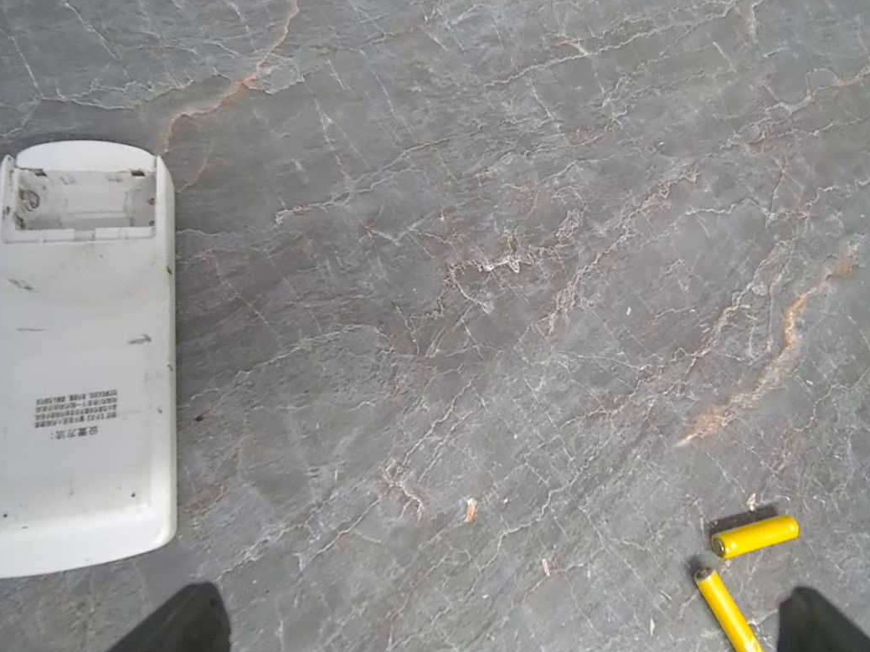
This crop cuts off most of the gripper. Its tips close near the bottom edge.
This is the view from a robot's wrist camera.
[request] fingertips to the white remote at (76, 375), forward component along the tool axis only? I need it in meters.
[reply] Still 0.106m.
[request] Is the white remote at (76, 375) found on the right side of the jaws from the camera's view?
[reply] no
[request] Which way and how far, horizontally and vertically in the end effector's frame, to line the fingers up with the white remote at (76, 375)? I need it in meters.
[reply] It's 0.144m to the left and 0.022m down.
